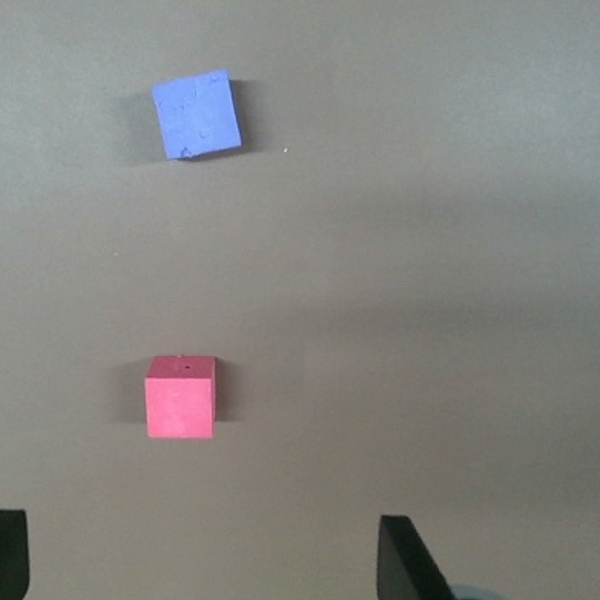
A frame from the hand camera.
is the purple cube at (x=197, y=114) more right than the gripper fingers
No
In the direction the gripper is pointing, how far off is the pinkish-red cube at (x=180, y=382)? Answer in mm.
369 mm
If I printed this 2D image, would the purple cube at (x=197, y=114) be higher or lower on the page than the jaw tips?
Higher
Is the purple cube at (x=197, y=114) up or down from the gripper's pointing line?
Up
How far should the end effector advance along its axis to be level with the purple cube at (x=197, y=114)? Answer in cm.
32.8 cm
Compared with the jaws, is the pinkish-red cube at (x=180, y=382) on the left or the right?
Left
